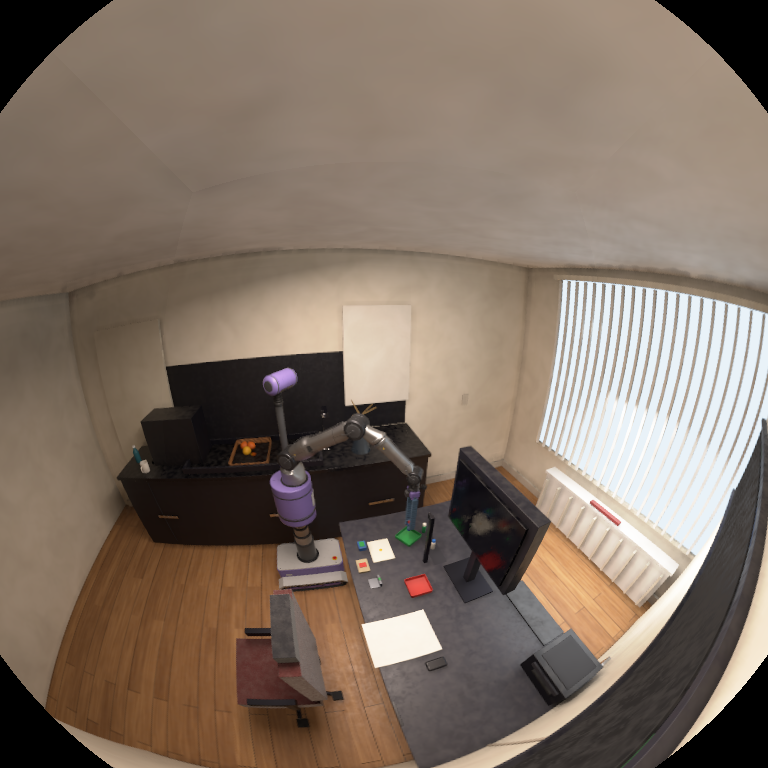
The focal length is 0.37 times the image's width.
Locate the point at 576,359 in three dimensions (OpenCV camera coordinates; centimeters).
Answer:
(186.6, -23.7, 230.2)

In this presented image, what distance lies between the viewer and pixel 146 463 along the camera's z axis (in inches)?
73.35

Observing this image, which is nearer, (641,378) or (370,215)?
(370,215)

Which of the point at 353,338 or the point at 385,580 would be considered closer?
the point at 385,580

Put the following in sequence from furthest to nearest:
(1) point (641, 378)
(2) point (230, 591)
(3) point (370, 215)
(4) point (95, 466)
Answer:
(4) point (95, 466) > (2) point (230, 591) > (1) point (641, 378) > (3) point (370, 215)

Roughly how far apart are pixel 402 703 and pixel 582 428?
275.0 centimetres

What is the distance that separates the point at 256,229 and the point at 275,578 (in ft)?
8.990

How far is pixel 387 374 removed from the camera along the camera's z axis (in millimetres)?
2824

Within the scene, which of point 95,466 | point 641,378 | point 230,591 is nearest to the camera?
point 641,378

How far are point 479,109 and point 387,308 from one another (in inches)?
88.98

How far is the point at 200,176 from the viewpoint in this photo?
58.5cm

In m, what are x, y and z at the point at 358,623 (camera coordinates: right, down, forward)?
(-0.199, 1.866, 1.647)

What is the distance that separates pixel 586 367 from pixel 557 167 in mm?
2232

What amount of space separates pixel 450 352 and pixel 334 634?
113.50 inches

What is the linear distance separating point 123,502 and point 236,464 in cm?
234.1

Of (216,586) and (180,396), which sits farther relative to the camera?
(180,396)

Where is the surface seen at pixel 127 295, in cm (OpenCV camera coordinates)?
(-248.8, -85.8, 185.0)

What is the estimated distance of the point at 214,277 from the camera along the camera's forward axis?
2.106 metres

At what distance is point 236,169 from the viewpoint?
0.609 metres

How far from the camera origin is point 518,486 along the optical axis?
3266 millimetres

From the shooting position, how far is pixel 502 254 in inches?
89.43

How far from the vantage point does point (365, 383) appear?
2.789 m

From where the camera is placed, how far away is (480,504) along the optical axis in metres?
1.171
